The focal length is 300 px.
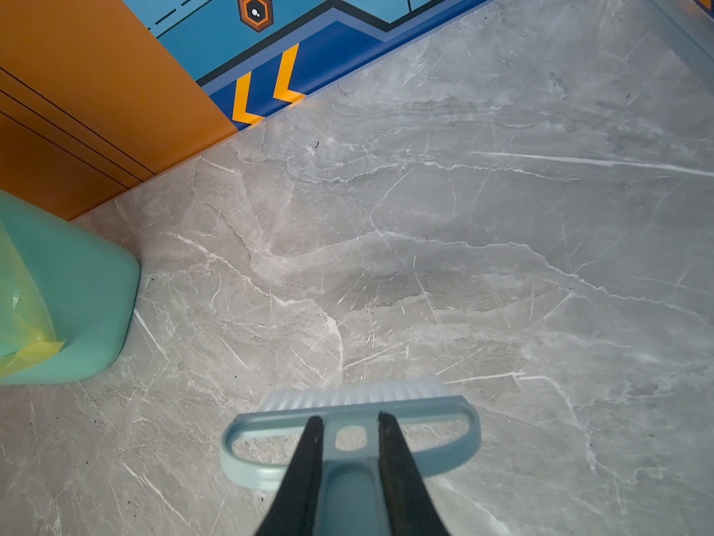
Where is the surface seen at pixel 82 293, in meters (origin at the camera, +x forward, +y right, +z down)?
(0.376, -0.349, 0.030)

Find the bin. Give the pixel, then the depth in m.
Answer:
[25,296], 0.311 m

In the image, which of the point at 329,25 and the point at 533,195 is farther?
the point at 329,25

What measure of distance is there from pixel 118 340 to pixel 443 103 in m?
0.518

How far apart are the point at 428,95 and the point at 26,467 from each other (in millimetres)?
714

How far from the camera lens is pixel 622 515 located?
0.660ft

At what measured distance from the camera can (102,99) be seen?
17.46 inches

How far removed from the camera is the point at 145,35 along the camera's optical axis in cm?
38.2

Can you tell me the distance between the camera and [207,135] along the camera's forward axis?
52.5 cm

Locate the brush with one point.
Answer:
[351,399]

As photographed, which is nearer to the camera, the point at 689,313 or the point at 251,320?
the point at 689,313

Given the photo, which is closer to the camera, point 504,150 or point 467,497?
point 467,497

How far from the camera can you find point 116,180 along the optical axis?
1.896 feet

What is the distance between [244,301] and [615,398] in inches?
14.06

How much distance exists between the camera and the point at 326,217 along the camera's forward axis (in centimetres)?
36.5

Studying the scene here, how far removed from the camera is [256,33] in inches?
15.80

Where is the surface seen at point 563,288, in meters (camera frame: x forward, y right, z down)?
(0.252, 0.170, 0.015)

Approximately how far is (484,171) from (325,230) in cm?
18.3

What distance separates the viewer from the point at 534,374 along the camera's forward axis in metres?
0.241
